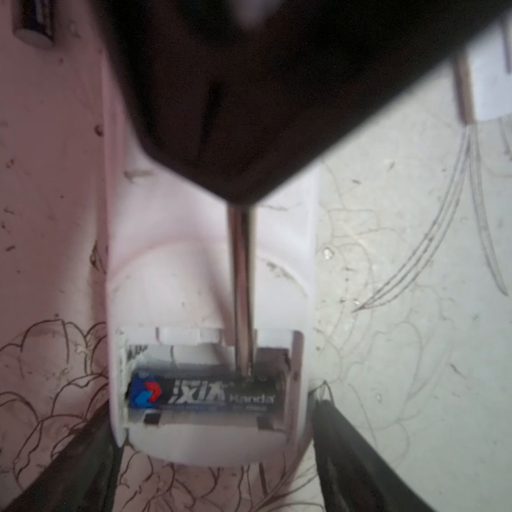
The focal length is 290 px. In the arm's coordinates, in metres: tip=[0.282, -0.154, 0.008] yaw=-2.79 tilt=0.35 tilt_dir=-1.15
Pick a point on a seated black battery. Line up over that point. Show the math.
Seated black battery: pixel (205, 395)
Where the gripper would land: (215, 416)
Gap right in the picture ≈ -0.002 m
Gap up in the picture ≈ 0.011 m
Picture right, in the arm's axes = (cos(yaw), sin(yaw)) = (cos(-2.79), sin(-2.79)) = (-0.939, -0.344)
Picture up, in the arm's axes = (-sin(yaw), cos(yaw)) = (0.344, -0.939)
Move = gap right * picture right + gap up * picture up = -0.002 * (-0.939, -0.344) + 0.011 * (0.344, -0.939) = (0.006, -0.010) m
New position = tip + move = (0.282, -0.154) + (0.006, -0.010) = (0.288, -0.164) m
Distance to move = sqrt(0.006^2 + (-0.010)^2) = 0.012 m
Lined up to begin with (within 0.02 m)? 0.012 < 0.02, so yes
